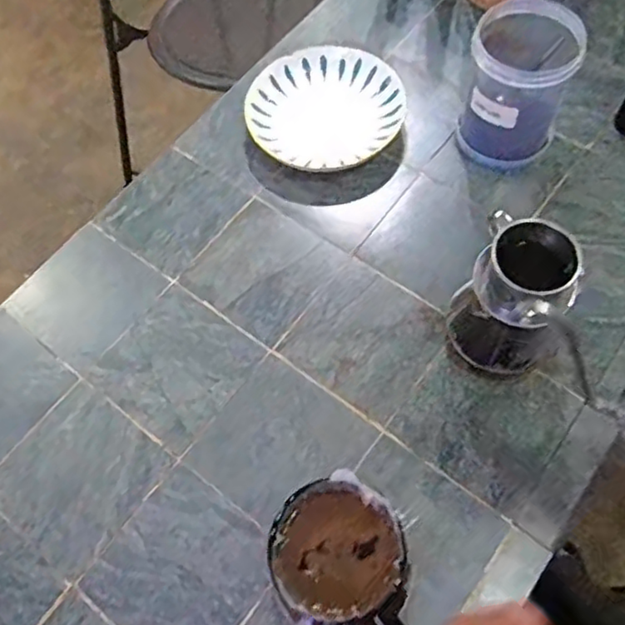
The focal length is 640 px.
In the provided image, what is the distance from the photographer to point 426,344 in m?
0.700

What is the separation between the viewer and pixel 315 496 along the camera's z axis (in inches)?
18.47

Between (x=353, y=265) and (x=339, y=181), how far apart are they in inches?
4.89

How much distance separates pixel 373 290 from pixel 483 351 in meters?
0.142

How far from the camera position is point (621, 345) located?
0.697 metres

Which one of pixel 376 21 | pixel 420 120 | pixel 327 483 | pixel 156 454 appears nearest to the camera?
pixel 327 483

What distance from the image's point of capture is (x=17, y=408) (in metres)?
0.699

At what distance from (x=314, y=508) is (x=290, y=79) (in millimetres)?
619

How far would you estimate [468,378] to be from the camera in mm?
679

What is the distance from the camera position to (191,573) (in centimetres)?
61.2

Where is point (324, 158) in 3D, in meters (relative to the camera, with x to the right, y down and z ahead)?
(0.015, -0.197, 0.808)

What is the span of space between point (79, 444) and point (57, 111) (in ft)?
6.663

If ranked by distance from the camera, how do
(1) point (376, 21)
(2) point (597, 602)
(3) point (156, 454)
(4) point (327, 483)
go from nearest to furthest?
(4) point (327, 483), (2) point (597, 602), (3) point (156, 454), (1) point (376, 21)

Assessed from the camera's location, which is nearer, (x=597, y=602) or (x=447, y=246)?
(x=597, y=602)

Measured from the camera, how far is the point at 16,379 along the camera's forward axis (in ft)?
2.347

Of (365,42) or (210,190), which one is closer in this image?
(210,190)

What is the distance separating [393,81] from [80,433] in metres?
0.575

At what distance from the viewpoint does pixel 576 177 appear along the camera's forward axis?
0.796 meters

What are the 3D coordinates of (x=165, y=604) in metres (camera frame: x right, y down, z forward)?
(-0.139, 0.275, 0.603)

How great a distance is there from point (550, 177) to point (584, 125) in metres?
0.092

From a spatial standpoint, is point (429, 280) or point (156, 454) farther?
point (429, 280)

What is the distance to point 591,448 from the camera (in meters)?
0.643

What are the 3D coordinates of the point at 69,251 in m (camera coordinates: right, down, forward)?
(-0.305, -0.076, 0.792)
